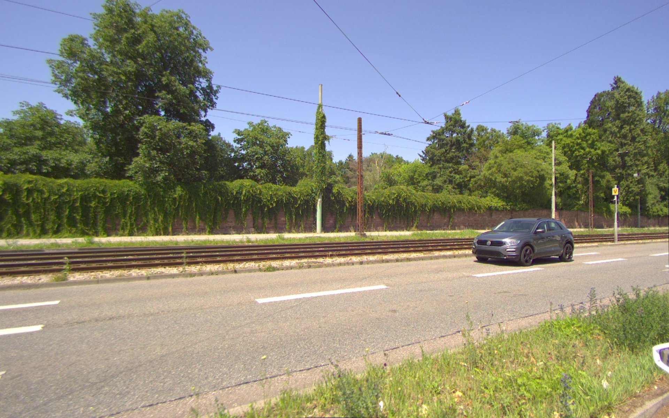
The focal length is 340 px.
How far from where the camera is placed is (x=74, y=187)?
57.3ft

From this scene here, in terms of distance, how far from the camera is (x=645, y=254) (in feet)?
44.3

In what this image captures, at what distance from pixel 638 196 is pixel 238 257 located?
6878cm

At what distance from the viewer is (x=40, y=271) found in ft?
27.9

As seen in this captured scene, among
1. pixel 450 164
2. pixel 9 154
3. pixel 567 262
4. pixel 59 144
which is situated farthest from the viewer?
pixel 450 164

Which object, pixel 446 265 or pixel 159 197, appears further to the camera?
pixel 159 197

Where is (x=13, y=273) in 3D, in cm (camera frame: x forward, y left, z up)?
(827, 779, -143)

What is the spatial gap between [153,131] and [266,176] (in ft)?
29.8

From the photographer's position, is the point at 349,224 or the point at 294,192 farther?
the point at 349,224

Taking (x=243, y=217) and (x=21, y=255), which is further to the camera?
(x=243, y=217)

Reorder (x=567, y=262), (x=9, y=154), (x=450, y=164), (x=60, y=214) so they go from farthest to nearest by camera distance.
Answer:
1. (x=450, y=164)
2. (x=9, y=154)
3. (x=60, y=214)
4. (x=567, y=262)

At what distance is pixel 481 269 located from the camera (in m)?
9.64

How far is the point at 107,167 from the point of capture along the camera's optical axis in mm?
21432

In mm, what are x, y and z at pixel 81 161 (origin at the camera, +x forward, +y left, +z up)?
(21207, 15823, 2995)

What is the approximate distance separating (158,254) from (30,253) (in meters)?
4.84

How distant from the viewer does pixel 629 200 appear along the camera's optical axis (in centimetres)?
5463

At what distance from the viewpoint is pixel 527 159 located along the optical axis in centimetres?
3727

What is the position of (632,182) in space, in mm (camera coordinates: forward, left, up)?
(52685, -45322, 4280)

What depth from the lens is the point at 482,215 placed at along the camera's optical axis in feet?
117

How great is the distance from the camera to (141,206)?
62.9 ft

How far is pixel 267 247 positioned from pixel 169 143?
12071mm

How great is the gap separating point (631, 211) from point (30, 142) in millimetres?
76935

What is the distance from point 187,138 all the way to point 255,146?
253 inches
